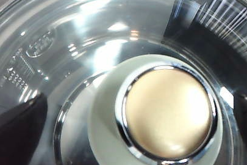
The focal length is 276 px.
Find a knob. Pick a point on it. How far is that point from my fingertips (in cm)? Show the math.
Where the fingertips would meet: pixel (140, 100), depth ≈ 13.3 cm
Knob: pixel (168, 120), depth ≈ 12.4 cm
Forward = object depth - fingertip depth = 12.4 - 13.3 = -0.9 cm
Right of the fingertips ≈ 1.2 cm
Down from the fingertips ≈ 0.7 cm
Straight-line distance = √(forward² + right² + down²) = √((-0.9)² + 1.2² + 0.7²) = 1.7 cm
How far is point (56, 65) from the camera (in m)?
0.236
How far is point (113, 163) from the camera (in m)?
0.133
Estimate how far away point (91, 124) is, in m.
0.143
